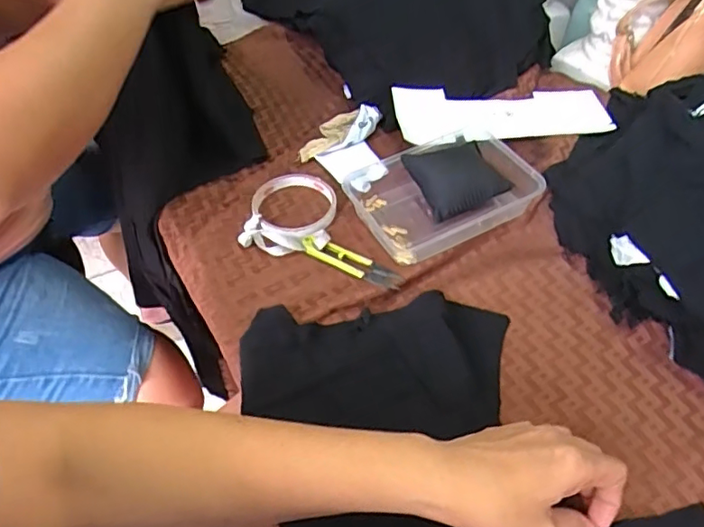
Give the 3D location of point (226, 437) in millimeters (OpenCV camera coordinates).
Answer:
(-71, 97, 325)

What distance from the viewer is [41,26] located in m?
0.432

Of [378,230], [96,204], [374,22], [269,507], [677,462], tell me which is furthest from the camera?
[96,204]

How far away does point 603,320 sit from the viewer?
51.4 centimetres

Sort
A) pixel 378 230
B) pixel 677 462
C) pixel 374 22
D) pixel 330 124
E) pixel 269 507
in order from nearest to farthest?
pixel 269 507
pixel 677 462
pixel 378 230
pixel 330 124
pixel 374 22

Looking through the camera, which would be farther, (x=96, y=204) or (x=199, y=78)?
(x=96, y=204)

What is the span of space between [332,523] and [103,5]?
46.8 cm

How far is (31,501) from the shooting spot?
291 mm

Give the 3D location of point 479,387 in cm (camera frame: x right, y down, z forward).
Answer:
(9.9, 9.7, 45.1)

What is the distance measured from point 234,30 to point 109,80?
12.30 inches

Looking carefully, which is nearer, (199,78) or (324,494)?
(324,494)

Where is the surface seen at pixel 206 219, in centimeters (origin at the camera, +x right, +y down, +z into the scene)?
(-14.6, -4.4, 58.0)

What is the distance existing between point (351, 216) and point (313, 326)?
0.141 meters

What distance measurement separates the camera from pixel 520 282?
0.546 metres

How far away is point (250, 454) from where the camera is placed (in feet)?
1.057

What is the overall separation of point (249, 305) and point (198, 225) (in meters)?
0.112

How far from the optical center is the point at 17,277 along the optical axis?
0.679 m

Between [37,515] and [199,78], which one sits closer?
[37,515]

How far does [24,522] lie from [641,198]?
1.619 feet

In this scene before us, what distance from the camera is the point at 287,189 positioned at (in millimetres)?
607

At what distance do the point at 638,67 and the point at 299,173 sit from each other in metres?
0.432

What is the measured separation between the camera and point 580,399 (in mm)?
474

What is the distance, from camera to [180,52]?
0.603 metres
